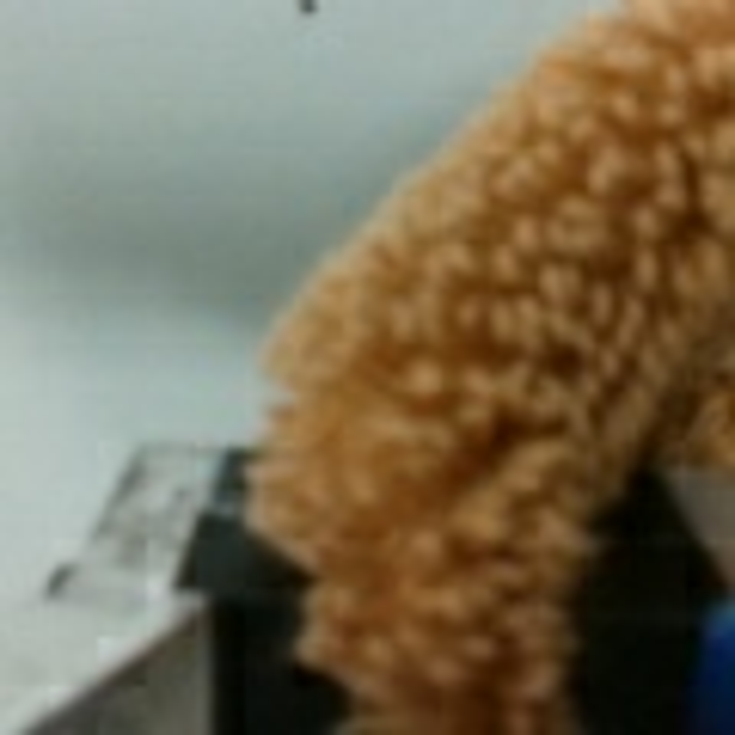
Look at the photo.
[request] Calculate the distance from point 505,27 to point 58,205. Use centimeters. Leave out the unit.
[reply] 5.3
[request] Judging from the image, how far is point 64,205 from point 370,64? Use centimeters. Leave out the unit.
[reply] 3.8
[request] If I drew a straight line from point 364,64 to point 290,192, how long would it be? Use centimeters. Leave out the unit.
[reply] 1.6
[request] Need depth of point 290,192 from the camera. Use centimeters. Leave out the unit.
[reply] 10.5
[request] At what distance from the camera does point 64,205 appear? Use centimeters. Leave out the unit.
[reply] 10.7
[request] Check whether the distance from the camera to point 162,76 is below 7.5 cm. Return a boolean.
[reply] False
